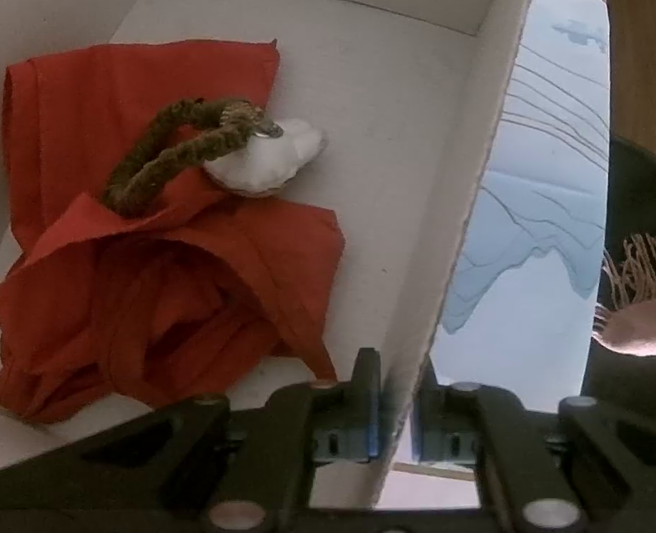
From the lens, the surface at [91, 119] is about 8.7 inches away.
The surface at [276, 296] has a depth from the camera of 8.1 inches.
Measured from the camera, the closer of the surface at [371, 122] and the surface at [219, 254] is the surface at [219, 254].
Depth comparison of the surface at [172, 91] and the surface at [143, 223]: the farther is the surface at [172, 91].
